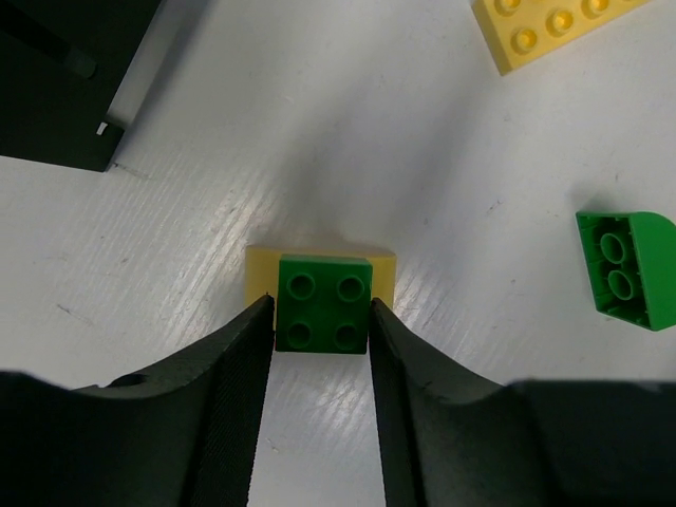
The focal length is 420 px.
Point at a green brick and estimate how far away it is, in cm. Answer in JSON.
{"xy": [324, 290], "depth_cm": 13.7}
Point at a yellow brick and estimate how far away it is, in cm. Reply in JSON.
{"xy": [522, 31], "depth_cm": 15.9}
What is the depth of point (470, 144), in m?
0.174
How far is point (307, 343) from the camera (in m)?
0.137
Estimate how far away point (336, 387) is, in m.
0.183
